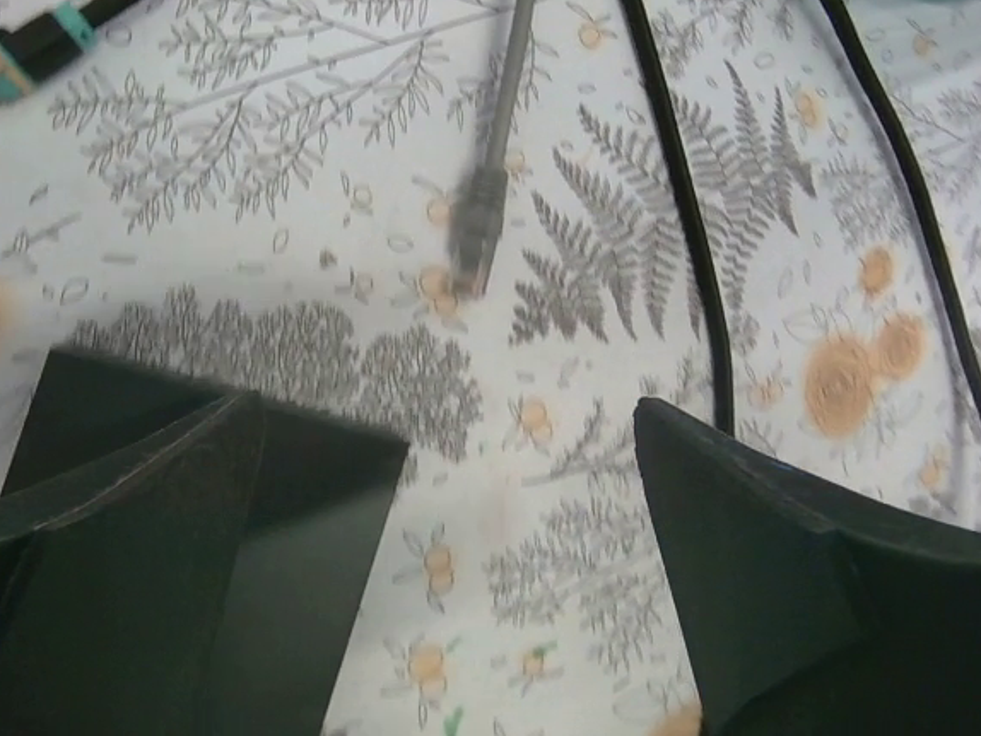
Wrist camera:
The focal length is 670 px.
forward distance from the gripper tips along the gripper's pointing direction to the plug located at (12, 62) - 78 mm
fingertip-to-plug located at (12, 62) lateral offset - 111 mm left
